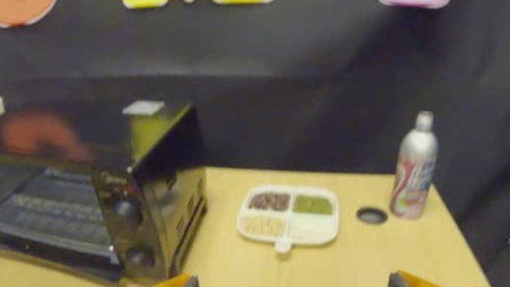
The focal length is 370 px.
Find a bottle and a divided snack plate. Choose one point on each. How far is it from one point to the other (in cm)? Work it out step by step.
Bottle: pixel (419, 143), depth ≈ 58.0 cm
Divided snack plate: pixel (287, 214), depth ≈ 61.2 cm
Offset in the image plane ≈ 25.5 cm
Depth offset = 61.2 − 58.0 = 3.2 cm
Total distance = √(offset in the image plane² + depth offset²) = √(25.5² + 3.2²) = 25.7 cm
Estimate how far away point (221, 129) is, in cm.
86.4
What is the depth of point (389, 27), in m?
0.78
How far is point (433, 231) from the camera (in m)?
0.59
